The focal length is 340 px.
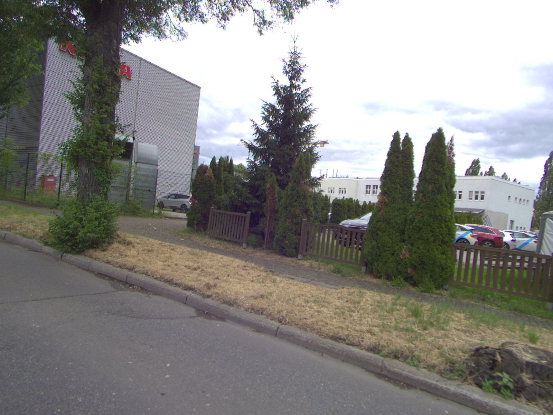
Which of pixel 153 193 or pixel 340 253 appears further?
pixel 153 193

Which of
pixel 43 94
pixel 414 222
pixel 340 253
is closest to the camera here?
pixel 414 222

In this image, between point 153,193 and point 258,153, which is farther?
point 153,193

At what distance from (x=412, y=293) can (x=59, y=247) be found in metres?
7.51

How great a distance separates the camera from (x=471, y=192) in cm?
5941

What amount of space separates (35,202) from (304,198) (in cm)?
1593

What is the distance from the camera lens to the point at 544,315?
6329mm

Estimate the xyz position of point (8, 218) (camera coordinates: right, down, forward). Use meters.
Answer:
(-8.85, 0.34, 11.48)

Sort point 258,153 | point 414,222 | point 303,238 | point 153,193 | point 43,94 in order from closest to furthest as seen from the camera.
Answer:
1. point 414,222
2. point 303,238
3. point 258,153
4. point 153,193
5. point 43,94

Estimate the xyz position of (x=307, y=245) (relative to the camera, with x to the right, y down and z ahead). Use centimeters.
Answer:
(90, 106, 995)

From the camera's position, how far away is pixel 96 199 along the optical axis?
7.79 m

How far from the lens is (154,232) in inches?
520

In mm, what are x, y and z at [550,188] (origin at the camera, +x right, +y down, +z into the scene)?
(61684, -4118, 75386)

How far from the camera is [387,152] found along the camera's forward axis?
849cm

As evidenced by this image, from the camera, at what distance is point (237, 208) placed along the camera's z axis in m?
12.5

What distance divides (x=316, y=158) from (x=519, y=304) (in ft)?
27.6

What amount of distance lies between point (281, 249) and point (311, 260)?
96 centimetres

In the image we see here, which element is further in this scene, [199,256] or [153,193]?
[153,193]

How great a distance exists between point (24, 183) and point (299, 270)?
58.6 ft

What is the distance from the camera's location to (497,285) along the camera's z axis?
7164 mm

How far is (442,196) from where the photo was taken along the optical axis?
7.68 m

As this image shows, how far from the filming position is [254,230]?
11.9 metres

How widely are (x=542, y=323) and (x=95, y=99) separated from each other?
32.6ft
